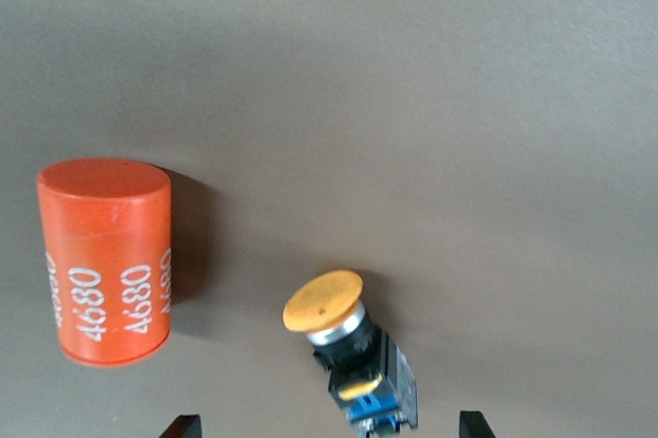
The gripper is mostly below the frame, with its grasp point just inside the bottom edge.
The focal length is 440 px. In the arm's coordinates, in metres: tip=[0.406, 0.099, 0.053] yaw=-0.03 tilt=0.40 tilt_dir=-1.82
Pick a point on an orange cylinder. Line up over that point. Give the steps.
Orange cylinder: pixel (105, 207)
Going straight down, the gripper lands at: (344, 360)
Offset right in the picture ≈ -0.084 m
Offset up in the picture ≈ 0.076 m
Picture right, in the arm's axes = (cos(yaw), sin(yaw)) = (cos(-0.03), sin(-0.03)) = (1.000, -0.030)
Picture up, in the arm's axes = (-sin(yaw), cos(yaw)) = (0.030, 1.000)
Move = offset right × picture right + offset up × picture up = -0.084 × (1.000, -0.030) + 0.076 × (0.030, 1.000) = (-0.082, 0.079) m
New position = tip + move = (0.406, 0.099) + (-0.082, 0.079) = (0.324, 0.178) m
Length of the move = √((-0.082)² + 0.079²) = 0.114 m
Lined up before moving (within 0.02 m)? 0.114 ≥ 0.02, so no
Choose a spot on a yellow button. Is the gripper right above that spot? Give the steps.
Yellow button: pixel (326, 301)
Going straight down, the gripper lands at: (344, 360)
Offset right in the picture ≈ -0.007 m
Offset up in the picture ≈ 0.028 m
Picture right, in the arm's axes = (cos(yaw), sin(yaw)) = (cos(-0.03), sin(-0.03)) = (1.000, -0.030)
Picture up, in the arm's axes = (-sin(yaw), cos(yaw)) = (0.030, 1.000)
Move = offset right × picture right + offset up × picture up = -0.007 × (1.000, -0.030) + 0.028 × (0.030, 1.000) = (-0.006, 0.028) m
New position = tip + move = (0.406, 0.099) + (-0.006, 0.028) = (0.400, 0.127) m
Length of the move = √((-0.006)² + 0.028²) = 0.029 m
Lined up (within 0.02 m)? 0.029 ≥ 0.02, so no
